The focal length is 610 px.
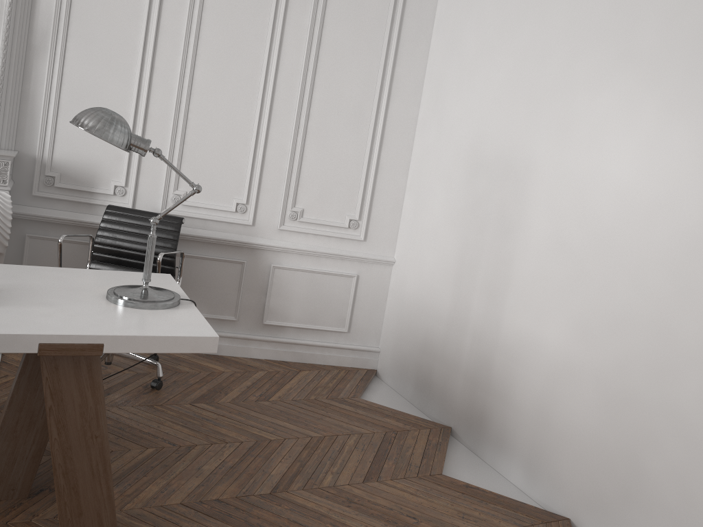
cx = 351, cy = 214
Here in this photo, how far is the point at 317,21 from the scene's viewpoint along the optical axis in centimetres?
393

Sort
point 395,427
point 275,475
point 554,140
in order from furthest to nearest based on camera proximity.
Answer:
point 395,427 > point 554,140 > point 275,475

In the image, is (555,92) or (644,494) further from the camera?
(555,92)

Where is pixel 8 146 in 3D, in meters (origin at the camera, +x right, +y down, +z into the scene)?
(-2.05, -0.41, 3.63)

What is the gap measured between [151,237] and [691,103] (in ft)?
7.09

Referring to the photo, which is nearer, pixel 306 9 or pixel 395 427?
pixel 395 427

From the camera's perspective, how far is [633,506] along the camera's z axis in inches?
95.4

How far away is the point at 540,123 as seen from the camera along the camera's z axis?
310 cm

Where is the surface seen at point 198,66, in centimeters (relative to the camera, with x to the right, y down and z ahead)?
(-96, -93, 382)

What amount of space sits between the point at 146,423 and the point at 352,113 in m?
2.25

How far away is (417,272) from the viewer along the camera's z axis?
3.93 metres

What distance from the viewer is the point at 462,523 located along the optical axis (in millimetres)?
2507

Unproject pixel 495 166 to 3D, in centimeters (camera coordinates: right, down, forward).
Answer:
(80, -27, 338)

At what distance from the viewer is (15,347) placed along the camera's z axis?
1764 mm

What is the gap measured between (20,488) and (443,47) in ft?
10.7

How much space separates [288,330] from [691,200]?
263 cm

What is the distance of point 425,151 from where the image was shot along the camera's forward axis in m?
4.00

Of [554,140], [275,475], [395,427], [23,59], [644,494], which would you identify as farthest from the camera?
[23,59]

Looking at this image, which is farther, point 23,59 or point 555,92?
point 23,59

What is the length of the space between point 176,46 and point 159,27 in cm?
15

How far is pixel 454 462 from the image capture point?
10.3 feet

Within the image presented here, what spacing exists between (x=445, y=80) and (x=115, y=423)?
272cm

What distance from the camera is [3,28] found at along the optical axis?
349cm
